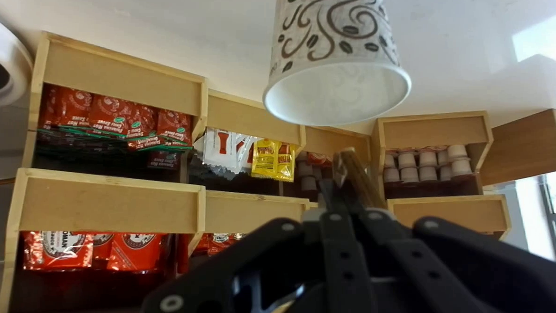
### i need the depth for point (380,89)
224 mm.

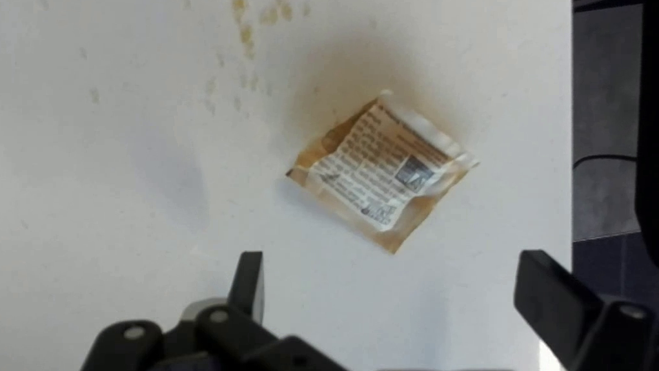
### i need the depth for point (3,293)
183 mm.

